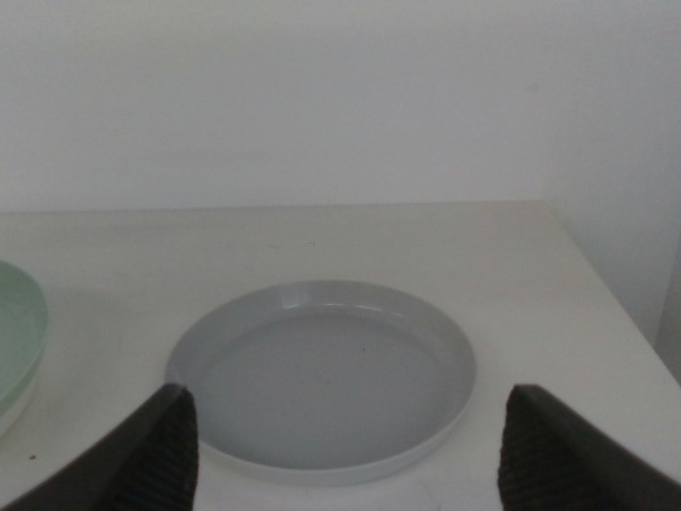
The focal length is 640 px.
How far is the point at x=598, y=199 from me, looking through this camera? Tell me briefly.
65.6 centimeters, roughly.
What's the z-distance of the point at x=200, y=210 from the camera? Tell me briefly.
About 65.8 centimeters.
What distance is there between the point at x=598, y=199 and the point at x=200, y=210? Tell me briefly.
roughly 40.1 centimeters
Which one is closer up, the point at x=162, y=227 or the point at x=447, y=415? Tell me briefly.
Going with the point at x=447, y=415.
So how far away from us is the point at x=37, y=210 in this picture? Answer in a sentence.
The point at x=37, y=210 sits about 66.4 centimeters away.
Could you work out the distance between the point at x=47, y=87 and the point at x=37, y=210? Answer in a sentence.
I'd say 13.5 centimeters.
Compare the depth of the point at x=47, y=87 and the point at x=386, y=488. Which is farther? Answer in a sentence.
The point at x=47, y=87 is deeper.
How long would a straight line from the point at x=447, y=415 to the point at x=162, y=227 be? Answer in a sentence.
It comes to 36.7 centimeters.
